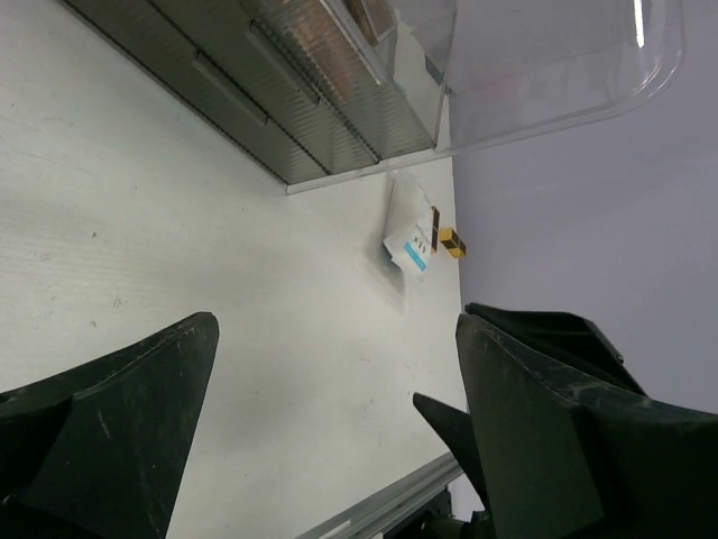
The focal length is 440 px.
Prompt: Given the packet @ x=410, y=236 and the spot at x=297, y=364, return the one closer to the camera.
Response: spot at x=297, y=364

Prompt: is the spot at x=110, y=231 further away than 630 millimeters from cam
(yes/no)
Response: No.

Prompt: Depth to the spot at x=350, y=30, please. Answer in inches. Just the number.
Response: 10.5

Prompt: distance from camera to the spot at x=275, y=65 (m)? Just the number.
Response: 0.291

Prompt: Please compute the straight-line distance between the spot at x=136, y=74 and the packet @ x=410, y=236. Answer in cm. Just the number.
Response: 35.8

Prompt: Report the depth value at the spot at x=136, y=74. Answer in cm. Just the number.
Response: 30.9

